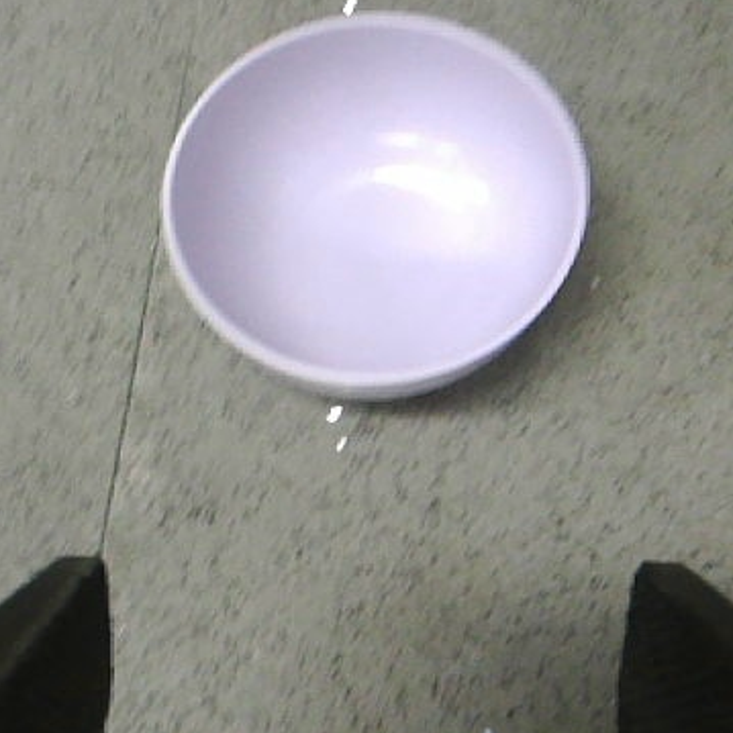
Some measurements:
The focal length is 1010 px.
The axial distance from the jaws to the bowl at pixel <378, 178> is 27.0 centimetres.
